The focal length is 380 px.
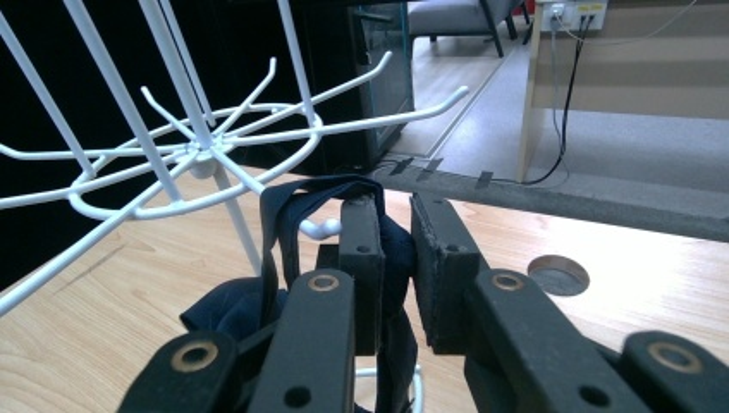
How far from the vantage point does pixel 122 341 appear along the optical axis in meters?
0.34

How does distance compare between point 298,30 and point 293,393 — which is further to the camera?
point 298,30

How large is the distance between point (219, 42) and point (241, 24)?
95mm

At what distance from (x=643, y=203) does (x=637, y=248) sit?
1.23m

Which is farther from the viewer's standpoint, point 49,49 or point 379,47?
point 379,47

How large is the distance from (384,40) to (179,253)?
140.5 centimetres

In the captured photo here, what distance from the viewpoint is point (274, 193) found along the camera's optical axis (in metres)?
0.10

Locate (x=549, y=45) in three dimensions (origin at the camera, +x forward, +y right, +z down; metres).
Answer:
(1.173, 0.587, -0.507)

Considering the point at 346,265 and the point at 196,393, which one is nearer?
the point at 196,393

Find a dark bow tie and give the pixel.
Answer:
[294,250]

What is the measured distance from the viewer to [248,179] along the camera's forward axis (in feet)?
0.33

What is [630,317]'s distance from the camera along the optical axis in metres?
0.28

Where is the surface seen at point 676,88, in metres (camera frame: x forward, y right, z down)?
(1.101, 0.928, -0.348)

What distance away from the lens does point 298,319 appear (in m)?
0.06

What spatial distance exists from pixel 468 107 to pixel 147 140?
2.23 metres

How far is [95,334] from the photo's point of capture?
34.9cm

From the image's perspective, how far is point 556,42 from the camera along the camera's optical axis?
3.789 feet

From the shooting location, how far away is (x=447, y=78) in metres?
2.58
